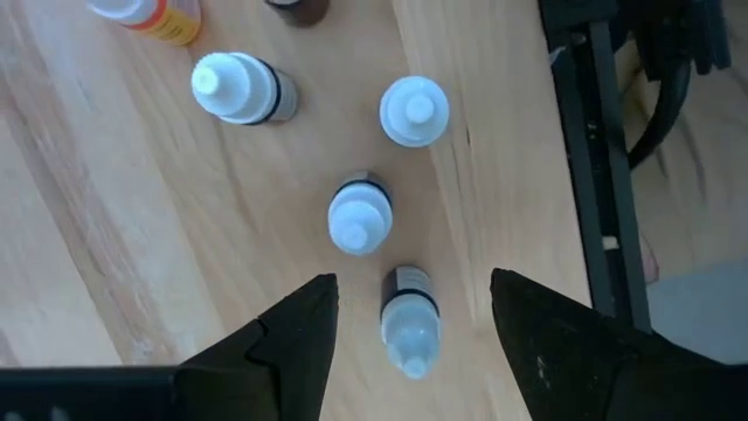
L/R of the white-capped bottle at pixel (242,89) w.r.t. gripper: left
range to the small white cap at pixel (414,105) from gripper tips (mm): 52
